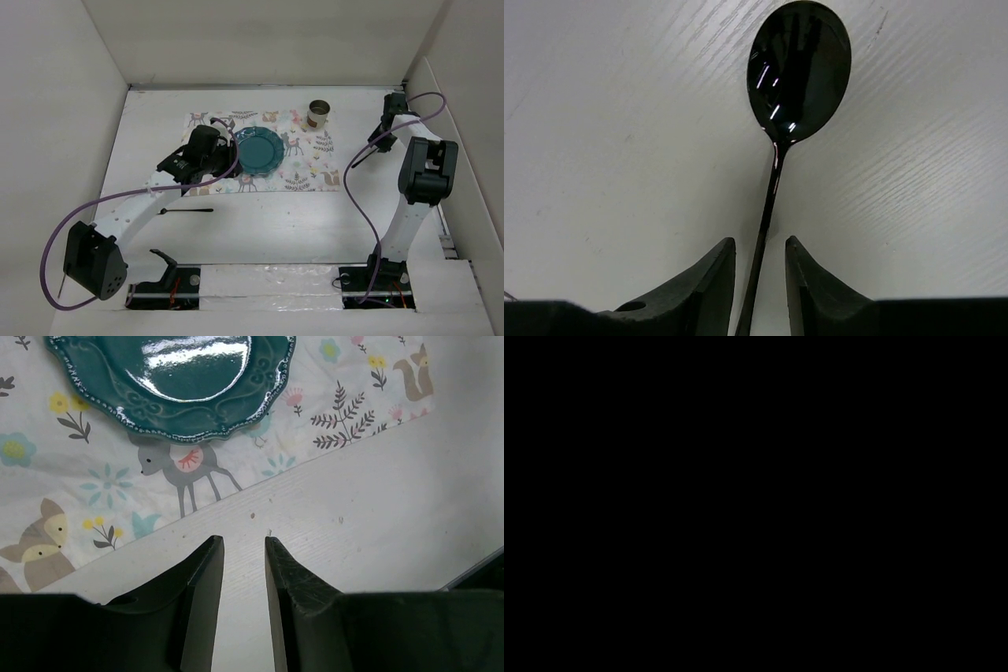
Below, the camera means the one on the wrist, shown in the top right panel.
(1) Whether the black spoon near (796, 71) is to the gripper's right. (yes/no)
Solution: yes
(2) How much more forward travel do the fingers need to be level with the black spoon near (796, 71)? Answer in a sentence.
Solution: Looking down the gripper's axis, the fingertips are behind the black spoon near (796, 71) by 0.036 m.
